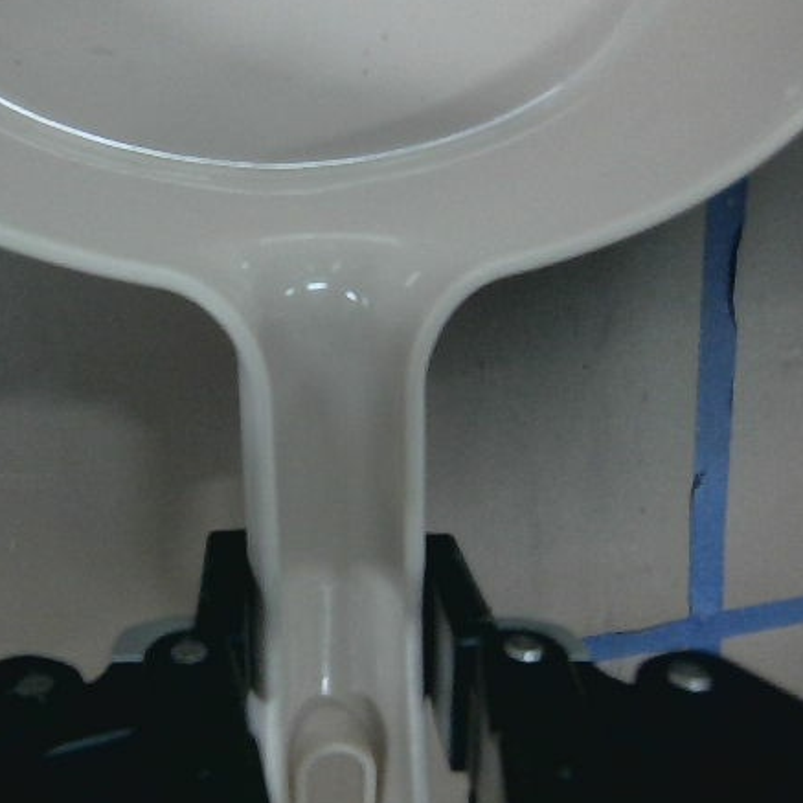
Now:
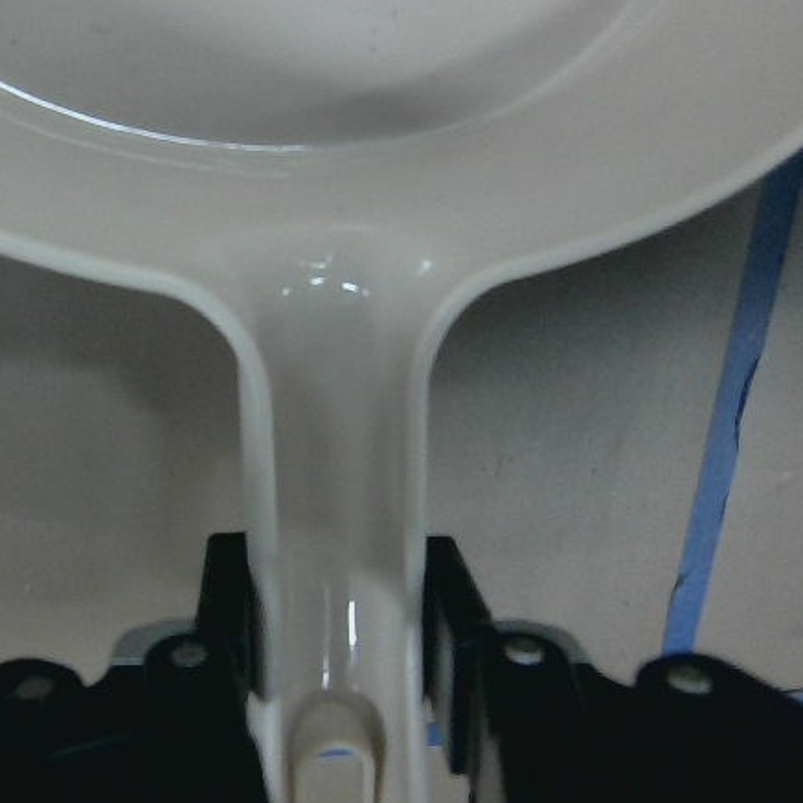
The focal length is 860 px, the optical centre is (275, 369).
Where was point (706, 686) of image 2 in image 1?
on the gripper
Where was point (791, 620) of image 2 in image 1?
out of view
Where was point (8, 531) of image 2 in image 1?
out of view
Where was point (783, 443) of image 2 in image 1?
[784, 316]
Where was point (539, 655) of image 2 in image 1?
on the gripper
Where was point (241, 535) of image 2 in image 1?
on the gripper
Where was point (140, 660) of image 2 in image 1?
on the gripper
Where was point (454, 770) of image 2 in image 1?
on the gripper
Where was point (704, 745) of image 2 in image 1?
on the gripper
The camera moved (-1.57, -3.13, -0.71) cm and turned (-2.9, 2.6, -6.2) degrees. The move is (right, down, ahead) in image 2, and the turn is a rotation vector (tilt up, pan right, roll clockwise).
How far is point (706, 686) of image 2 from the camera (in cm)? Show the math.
Match in image 1: it moves with the camera, so can't triangulate
Depth ≈ 10.1 cm
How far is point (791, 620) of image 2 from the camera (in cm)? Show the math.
Match in image 1: out of view, so can't triangulate
Depth ≈ 25.6 cm
